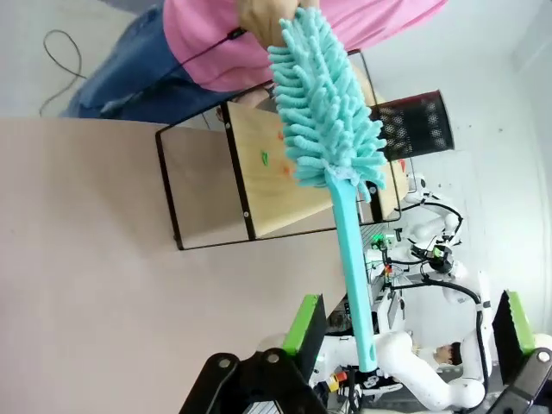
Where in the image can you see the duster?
[323,113]

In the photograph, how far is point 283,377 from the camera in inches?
3.48

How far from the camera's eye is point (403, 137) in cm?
57.3
